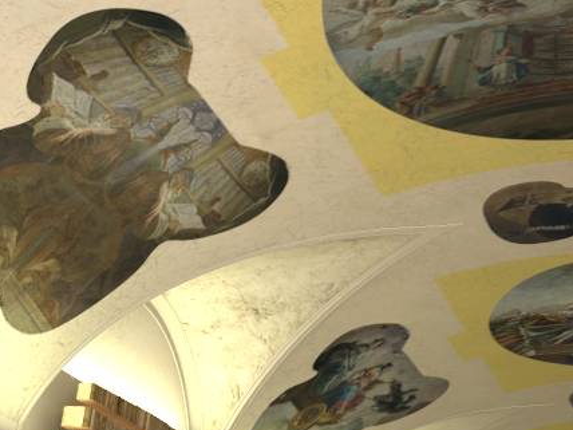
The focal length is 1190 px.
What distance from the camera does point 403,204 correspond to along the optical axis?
1365 cm

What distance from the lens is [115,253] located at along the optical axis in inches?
483

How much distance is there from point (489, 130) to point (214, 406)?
6.20 m

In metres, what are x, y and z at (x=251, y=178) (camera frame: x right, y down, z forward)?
(-0.37, -0.37, 12.39)

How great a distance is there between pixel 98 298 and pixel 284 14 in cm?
398

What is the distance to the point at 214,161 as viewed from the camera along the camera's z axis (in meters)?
11.9

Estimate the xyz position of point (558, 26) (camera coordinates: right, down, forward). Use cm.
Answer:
(231, -160, 1060)

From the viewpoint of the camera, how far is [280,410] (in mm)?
17096

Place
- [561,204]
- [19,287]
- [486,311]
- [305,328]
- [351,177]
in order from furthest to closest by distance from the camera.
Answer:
[486,311] → [305,328] → [561,204] → [351,177] → [19,287]

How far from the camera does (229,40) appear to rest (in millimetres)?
10427

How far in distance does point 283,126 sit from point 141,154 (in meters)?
1.44

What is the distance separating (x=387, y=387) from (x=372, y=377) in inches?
26.3

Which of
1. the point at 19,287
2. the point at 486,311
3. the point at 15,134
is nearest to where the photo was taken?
the point at 15,134

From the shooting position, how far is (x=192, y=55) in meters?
10.5

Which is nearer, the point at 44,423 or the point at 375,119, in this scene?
the point at 375,119

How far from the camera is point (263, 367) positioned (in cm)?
1608

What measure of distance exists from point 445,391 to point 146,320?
6095 mm

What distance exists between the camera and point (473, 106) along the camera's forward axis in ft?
39.0

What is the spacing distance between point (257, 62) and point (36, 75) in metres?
2.04

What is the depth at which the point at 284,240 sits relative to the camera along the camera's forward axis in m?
13.7

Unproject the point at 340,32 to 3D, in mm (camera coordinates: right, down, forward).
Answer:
(461, -1584, 10631)

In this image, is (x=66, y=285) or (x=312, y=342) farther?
(x=312, y=342)

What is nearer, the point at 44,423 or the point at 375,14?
the point at 375,14
